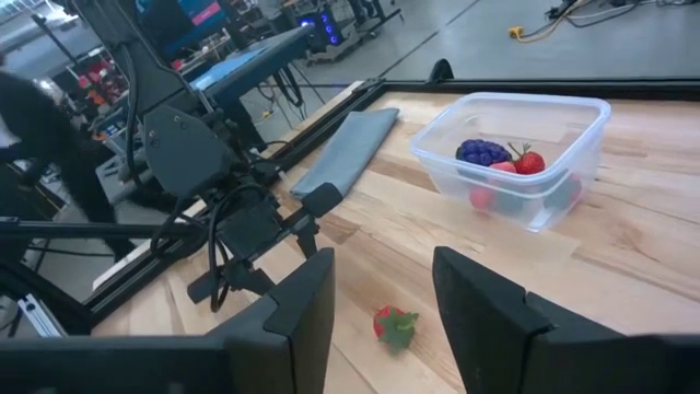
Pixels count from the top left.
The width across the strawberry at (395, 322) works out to 4 cm.
